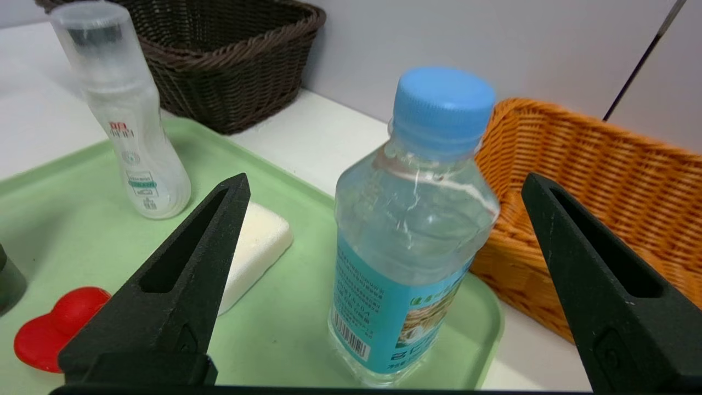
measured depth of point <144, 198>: 26.8 cm.
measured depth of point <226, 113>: 36.6 cm.
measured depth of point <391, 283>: 13.5 cm.
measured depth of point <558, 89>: 31.3 cm.
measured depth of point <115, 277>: 24.1 cm.
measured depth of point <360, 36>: 40.6 cm.
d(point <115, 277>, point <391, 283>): 20.7 cm.
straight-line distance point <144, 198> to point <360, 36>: 28.5 cm.
